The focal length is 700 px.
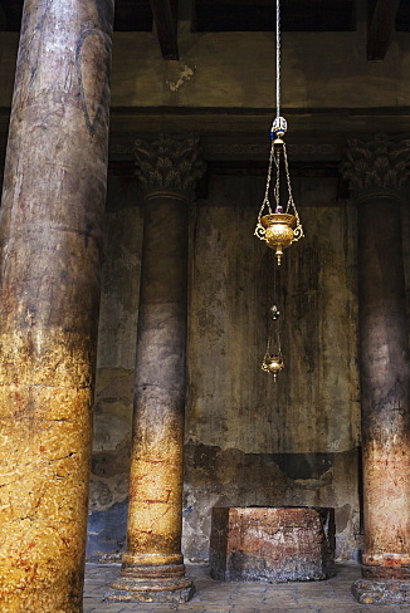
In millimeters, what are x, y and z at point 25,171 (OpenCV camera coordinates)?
(-1026, -779, 4194)

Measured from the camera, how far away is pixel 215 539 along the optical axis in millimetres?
9883

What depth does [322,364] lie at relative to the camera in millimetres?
12261

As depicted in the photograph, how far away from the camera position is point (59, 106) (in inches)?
169

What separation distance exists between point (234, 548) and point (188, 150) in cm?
533

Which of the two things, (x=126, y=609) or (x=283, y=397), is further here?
(x=283, y=397)

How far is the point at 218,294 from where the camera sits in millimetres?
12700

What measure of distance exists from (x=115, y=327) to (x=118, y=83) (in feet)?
15.1

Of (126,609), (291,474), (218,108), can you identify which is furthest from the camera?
(291,474)

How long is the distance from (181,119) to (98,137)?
16.9 ft

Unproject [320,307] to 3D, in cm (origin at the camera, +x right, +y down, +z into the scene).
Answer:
(210, 2, 1251)

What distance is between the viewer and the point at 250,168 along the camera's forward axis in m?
12.5

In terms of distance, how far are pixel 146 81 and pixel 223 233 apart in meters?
4.10

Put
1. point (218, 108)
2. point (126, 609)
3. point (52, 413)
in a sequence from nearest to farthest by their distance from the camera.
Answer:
point (52, 413) → point (126, 609) → point (218, 108)

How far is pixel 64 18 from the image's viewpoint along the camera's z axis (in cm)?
451

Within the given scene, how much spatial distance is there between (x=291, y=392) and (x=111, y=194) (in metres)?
4.99

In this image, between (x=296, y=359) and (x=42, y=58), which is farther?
(x=296, y=359)

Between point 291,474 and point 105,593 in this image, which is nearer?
point 105,593

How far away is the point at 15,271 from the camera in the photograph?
13.3 ft

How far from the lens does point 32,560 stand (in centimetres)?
370

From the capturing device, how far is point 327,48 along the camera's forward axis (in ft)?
30.2

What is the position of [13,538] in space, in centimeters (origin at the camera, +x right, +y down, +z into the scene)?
(-99, 121, 371)

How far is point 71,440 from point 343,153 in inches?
270
